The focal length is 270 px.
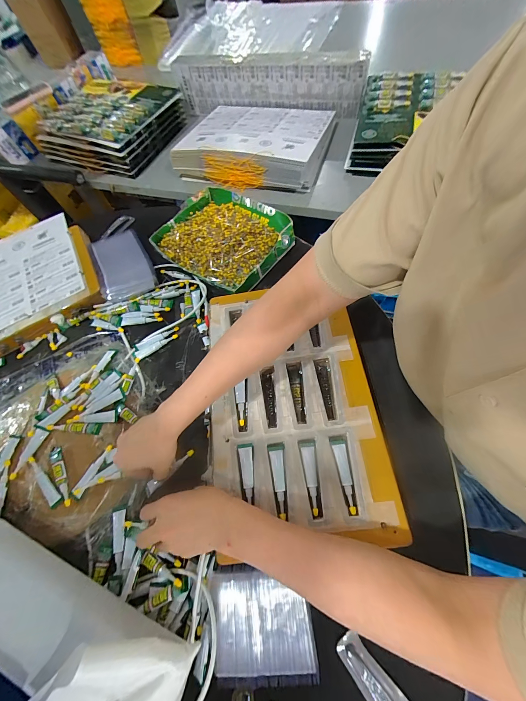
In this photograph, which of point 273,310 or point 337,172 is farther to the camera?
point 337,172

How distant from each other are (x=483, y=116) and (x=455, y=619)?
0.328 metres

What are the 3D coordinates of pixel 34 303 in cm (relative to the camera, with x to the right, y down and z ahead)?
(-44.6, -9.1, 52.5)

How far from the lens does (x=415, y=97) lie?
1.920 feet

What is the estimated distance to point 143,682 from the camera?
23.9 cm

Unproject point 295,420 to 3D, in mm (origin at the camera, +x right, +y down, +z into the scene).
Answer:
(44, 96, 368)

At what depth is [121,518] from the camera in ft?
1.215

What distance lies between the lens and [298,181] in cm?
58.7

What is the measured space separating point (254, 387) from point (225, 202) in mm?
456

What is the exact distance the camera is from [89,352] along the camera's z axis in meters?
0.502

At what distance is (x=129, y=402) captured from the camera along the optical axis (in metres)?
0.439

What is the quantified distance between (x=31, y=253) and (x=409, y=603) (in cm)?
83.0

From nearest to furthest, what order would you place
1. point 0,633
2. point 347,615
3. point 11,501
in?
point 347,615 < point 0,633 < point 11,501

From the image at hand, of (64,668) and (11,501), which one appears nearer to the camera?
(64,668)

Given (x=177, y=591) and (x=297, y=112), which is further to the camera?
(x=297, y=112)

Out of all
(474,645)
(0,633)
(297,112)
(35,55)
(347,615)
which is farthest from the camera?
(35,55)

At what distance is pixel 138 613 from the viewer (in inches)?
11.95

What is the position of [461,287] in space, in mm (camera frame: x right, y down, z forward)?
(165, -52, 223)

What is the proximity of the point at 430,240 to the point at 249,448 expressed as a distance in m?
0.303

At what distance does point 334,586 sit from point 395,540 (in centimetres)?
11.6

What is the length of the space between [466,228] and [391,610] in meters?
0.289

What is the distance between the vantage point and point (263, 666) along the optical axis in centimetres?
28.2

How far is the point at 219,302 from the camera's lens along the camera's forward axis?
1.537ft
